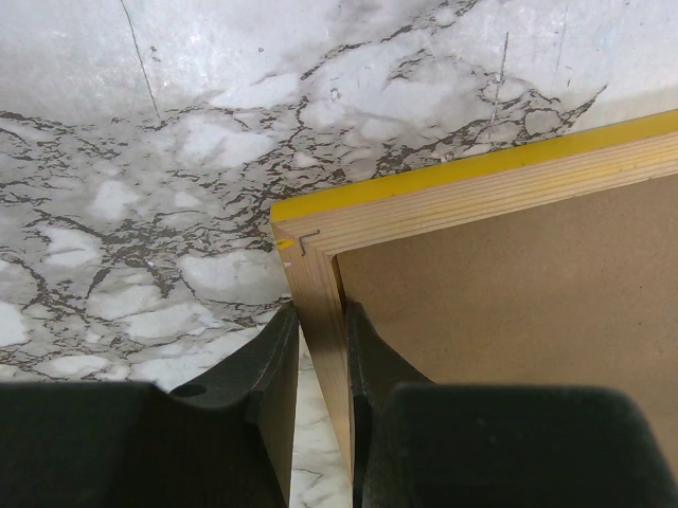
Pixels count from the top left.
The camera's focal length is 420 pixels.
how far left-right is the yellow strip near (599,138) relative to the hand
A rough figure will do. right: 0.09 metres
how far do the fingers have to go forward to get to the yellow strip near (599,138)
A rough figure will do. ~0.04 metres
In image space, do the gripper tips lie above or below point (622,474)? above
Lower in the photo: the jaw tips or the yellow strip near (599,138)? the jaw tips
